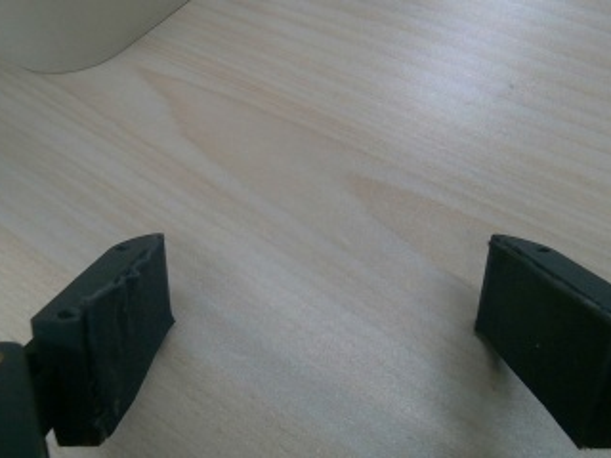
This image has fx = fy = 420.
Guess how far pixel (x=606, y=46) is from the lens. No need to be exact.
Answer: The picture puts pixel (x=606, y=46) at a depth of 16 centimeters.
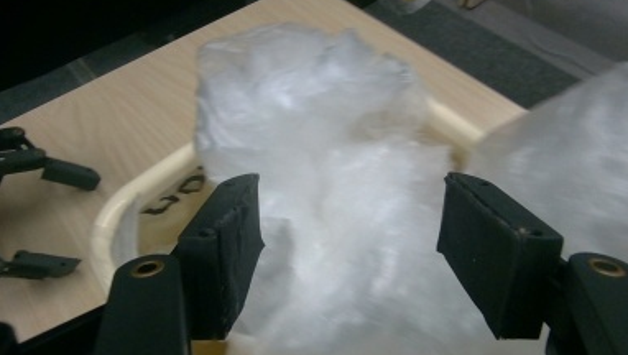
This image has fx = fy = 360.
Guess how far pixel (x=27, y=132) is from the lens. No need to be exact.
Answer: The picture puts pixel (x=27, y=132) at a depth of 35 centimeters.
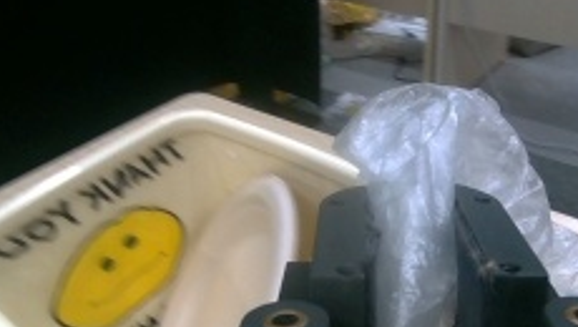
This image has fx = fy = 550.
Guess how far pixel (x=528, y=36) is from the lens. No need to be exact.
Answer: The picture puts pixel (x=528, y=36) at a depth of 154 centimeters.
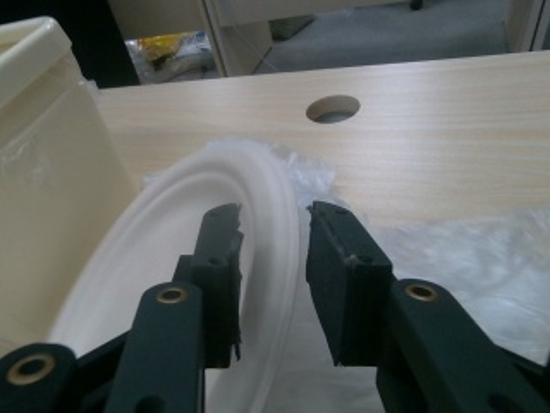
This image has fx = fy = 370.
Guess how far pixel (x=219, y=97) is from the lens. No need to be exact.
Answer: The picture puts pixel (x=219, y=97) at a depth of 43 centimeters.
